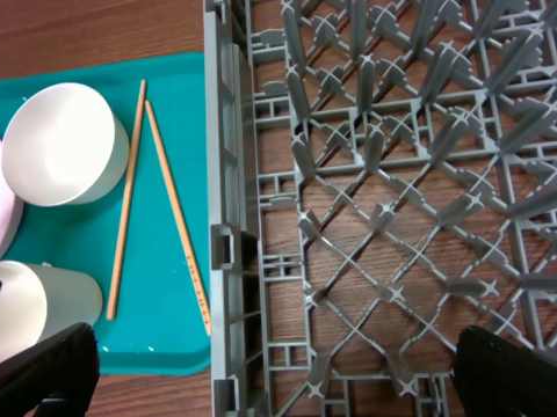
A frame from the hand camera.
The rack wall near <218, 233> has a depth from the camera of 250 mm.
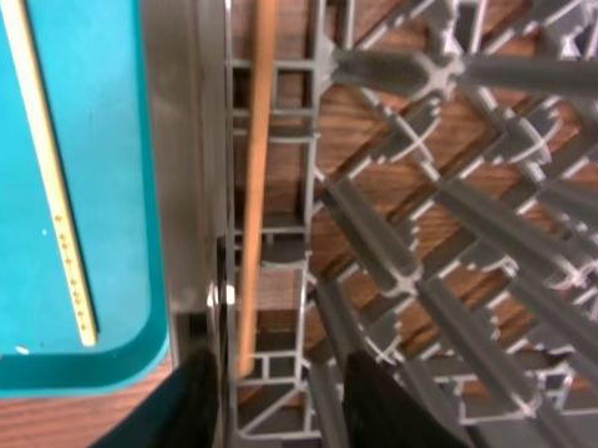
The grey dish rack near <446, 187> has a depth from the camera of 180 mm.
